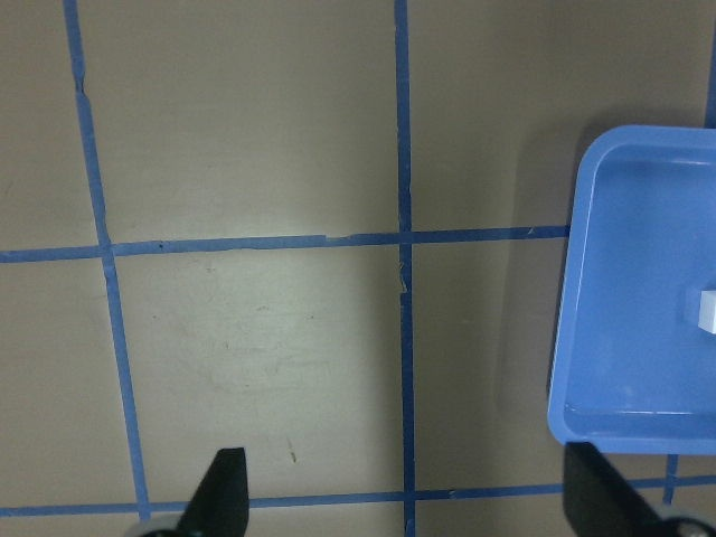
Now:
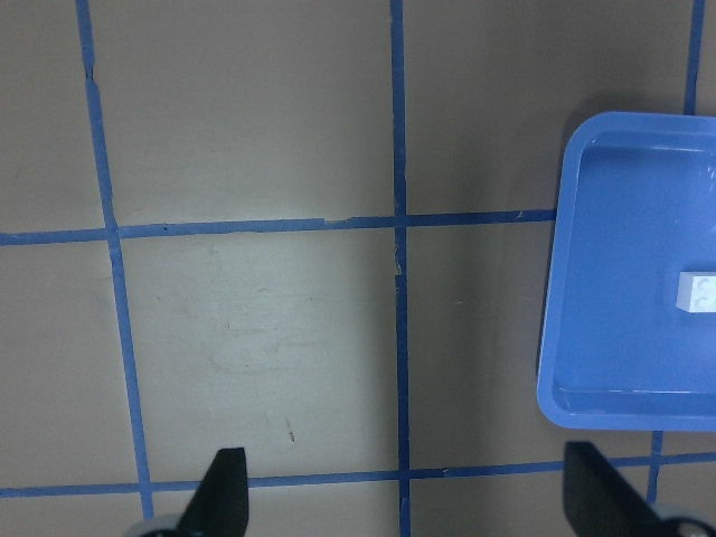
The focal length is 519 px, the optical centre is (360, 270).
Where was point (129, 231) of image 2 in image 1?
[123, 248]
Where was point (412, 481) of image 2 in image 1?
[418, 503]
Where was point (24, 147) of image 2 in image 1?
[14, 162]
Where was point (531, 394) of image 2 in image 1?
[541, 415]
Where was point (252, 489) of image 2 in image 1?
[252, 507]
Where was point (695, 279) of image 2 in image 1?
[714, 298]
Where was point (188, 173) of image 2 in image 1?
[184, 189]
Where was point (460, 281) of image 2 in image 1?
[467, 299]
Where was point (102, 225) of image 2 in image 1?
[95, 242]
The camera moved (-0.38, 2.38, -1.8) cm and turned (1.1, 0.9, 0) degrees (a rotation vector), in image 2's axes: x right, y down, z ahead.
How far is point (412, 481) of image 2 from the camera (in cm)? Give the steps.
Match in image 1: (418, 503)
Lens distortion: small
With the camera's turn undone = (418, 503) rotated by (-1.1, -0.9, 0) degrees = (410, 515)
Disparity in y = 515 - 481 = 34 px
Pixels from centre = 515 - 270 = 245 px
Depth = (focal length × move down - pixels from centre × move ahead) / disparity = (519 × 2.38 - 245 × (-1.8)) / 34 = (1235.22 - (-441)) / 34 = 1676.22 / 34 = 49.3 cm
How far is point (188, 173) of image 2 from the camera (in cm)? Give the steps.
Match in image 1: (184, 189)
Lens distortion: small
With the camera's turn undone = (184, 189) rotated by (-1.1, -0.9, 0) degrees = (175, 199)
Disparity in y = 199 - 173 = 26 px
Pixels from centre = 199 - 270 = -71 px
Depth = (focal length × move down - pixels from centre × move ahead) / disparity = (519 × 2.38 - (-71) × (-1.8)) / 26 = (1235.22 - 127.8) / 26 = 1107.42 / 26 = 42.6 cm
